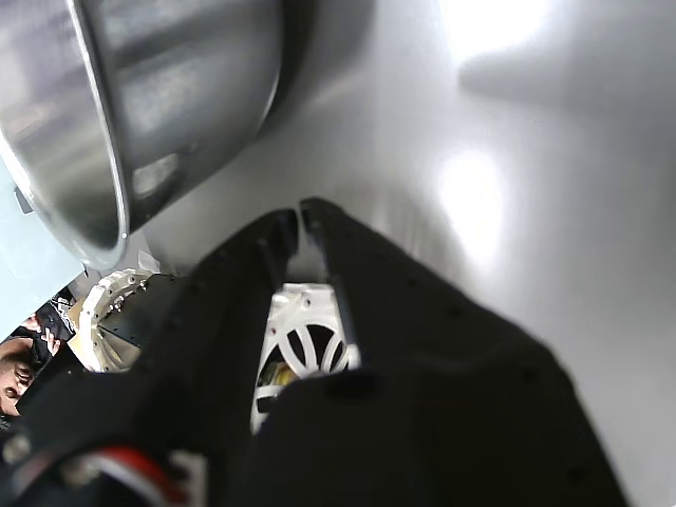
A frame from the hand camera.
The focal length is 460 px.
How much deeper does point (539, 290) sit in the image than the pan wall seen at (137, 116)? -> ~0.057 meters.
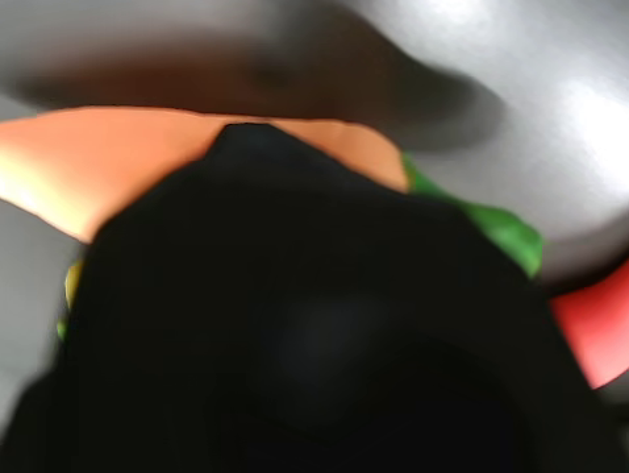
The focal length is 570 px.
How much deeper does point (542, 202) sit in the image than point (337, 54)? -> ~0.025 meters.
